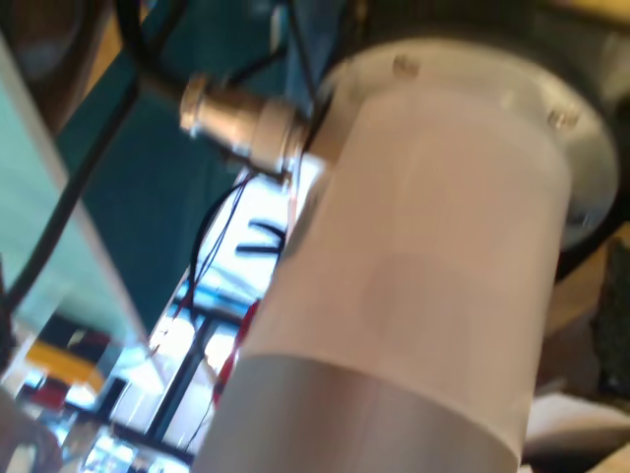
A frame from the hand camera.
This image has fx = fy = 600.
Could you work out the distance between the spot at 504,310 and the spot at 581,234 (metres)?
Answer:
About 0.096 m, straight-line.
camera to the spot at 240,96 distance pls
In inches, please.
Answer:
The camera is 8.9 in from the spot at 240,96.
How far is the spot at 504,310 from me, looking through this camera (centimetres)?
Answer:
That's 16.8 cm.
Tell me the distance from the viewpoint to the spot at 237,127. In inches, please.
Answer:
Approximately 8.7 in.
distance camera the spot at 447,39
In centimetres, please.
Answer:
I'd say 19.0 cm.
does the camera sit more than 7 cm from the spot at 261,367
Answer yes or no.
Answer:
yes
